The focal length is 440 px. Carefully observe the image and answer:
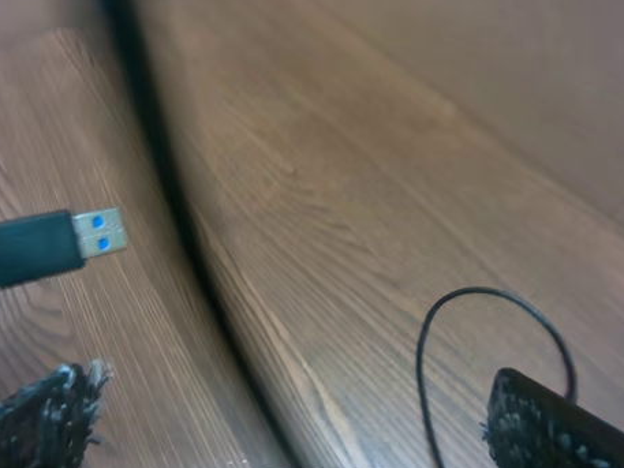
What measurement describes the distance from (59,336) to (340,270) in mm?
269

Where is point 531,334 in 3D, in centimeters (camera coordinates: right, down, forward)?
(20.2, 9.3, 41.5)

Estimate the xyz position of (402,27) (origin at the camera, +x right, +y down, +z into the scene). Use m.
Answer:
(0.127, -0.294, 0.628)

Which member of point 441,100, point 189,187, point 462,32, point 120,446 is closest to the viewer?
point 120,446

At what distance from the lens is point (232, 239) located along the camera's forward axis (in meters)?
0.46

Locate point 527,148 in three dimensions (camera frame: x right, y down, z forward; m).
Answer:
(0.265, -0.106, 0.550)

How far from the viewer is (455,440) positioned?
358mm

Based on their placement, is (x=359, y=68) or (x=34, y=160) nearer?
(x=34, y=160)

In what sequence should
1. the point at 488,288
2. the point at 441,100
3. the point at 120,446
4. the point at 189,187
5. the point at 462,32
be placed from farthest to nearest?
the point at 441,100 → the point at 462,32 → the point at 189,187 → the point at 488,288 → the point at 120,446

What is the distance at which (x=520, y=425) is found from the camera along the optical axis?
0.277 feet

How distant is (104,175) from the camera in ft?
1.67

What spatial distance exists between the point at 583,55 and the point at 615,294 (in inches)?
9.50

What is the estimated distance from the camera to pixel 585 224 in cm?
49.4

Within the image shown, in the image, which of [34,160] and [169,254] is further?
[34,160]

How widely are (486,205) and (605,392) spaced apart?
0.21 m

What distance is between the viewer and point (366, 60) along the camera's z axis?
66.4cm

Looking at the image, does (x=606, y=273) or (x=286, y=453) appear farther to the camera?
(x=606, y=273)

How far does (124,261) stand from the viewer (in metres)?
0.44

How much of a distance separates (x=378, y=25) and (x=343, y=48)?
2.43 inches

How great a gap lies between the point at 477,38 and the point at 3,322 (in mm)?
600

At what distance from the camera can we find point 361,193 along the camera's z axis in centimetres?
50.8

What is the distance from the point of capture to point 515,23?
49.3 centimetres
